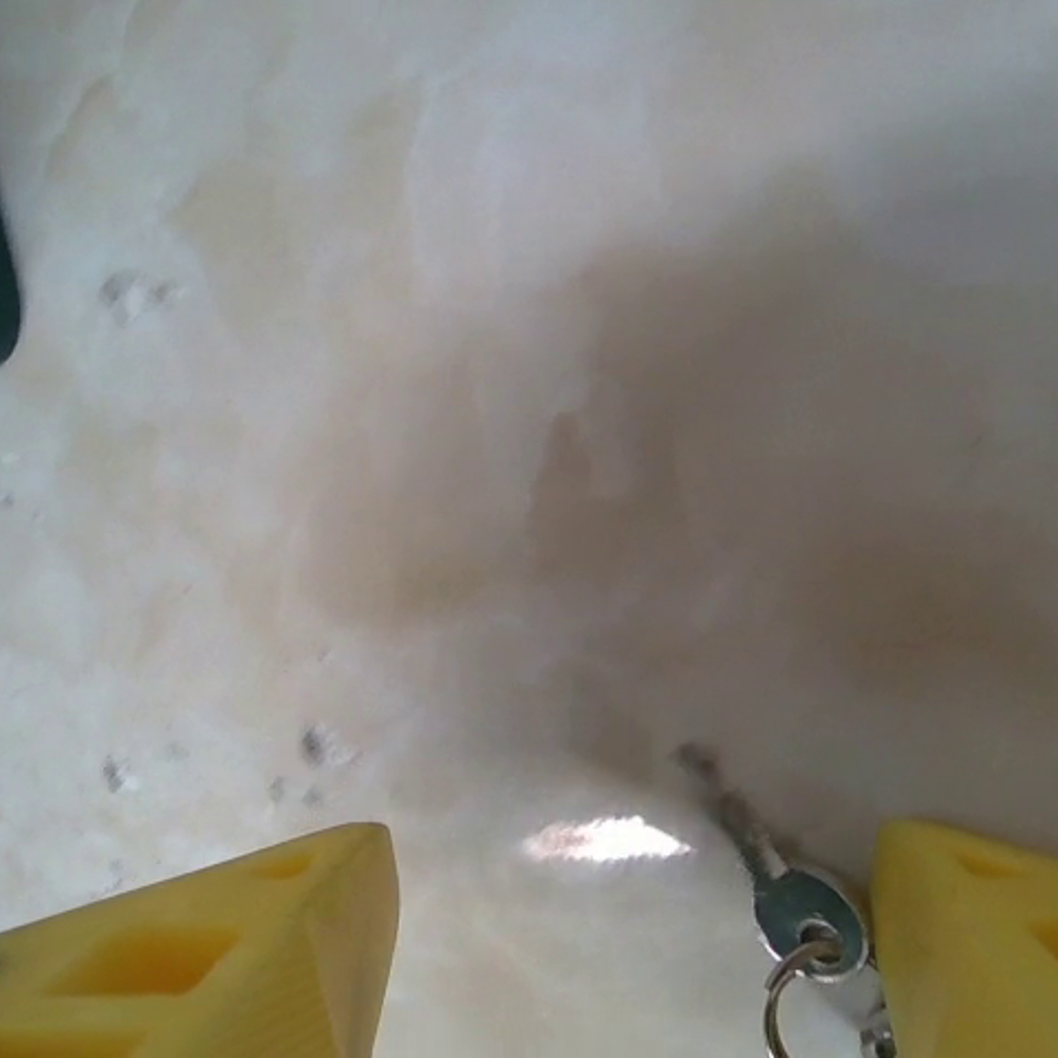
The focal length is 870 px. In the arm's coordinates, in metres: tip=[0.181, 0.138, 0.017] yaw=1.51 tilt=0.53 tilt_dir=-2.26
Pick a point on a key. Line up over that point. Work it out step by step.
Key: at (801, 904)
Spot straight below the gripper: (671, 824)
Offset right in the image ≈ 0.016 m
Offset up in the image ≈ -0.005 m
Image right, in the arm's axes = (cos(yaw), sin(yaw)) = (cos(1.51), sin(1.51)) = (0.061, 0.998)
Image up, in the arm's axes = (-sin(yaw), cos(yaw)) = (-0.998, 0.061)
Move = offset right × image right + offset up × image up = 0.016 × (0.061, 0.998) + (-0.005) × (-0.998, 0.061) = (0.006, 0.016) m
Target = tip + move = (0.181, 0.138) + (0.006, 0.016) = (0.187, 0.154) m
Length of the move = √(0.006² + 0.016²) = 0.017 m
Lined up to begin with (within 0.02 m)? 0.017 < 0.02, so yes
